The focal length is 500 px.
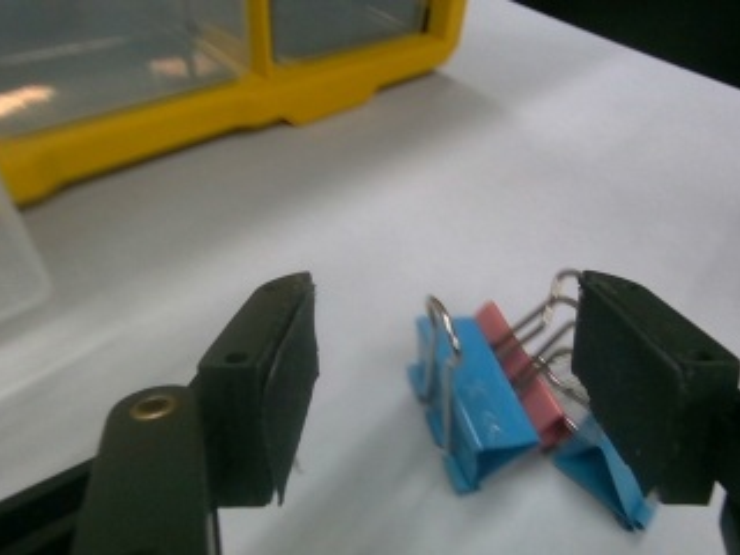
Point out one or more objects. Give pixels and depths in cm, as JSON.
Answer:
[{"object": "pink clip", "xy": [509, 348], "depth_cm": 14.5}, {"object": "blue clip", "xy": [479, 410], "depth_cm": 12.3}]

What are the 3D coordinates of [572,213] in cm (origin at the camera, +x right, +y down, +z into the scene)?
(9.5, -3.0, 23.0)

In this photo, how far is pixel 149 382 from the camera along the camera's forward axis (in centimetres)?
15.1

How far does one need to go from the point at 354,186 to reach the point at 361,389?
0.107 metres

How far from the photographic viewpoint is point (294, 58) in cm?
25.2

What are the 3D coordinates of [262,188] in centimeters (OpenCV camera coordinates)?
(-4.6, -3.9, 22.1)

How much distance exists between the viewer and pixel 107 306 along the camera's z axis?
0.555 feet

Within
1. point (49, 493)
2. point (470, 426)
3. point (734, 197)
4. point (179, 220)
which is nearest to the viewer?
point (49, 493)

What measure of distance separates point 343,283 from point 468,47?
0.841 ft

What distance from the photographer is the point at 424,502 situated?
5.20 inches

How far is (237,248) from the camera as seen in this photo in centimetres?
19.4

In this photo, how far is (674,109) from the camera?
0.320m

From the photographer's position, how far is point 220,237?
0.649 ft

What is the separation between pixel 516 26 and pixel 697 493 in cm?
41.2

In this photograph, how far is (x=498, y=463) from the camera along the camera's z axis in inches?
5.09

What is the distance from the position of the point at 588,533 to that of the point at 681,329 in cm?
8.1

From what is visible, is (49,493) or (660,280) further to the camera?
(660,280)

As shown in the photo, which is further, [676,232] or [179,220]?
[676,232]
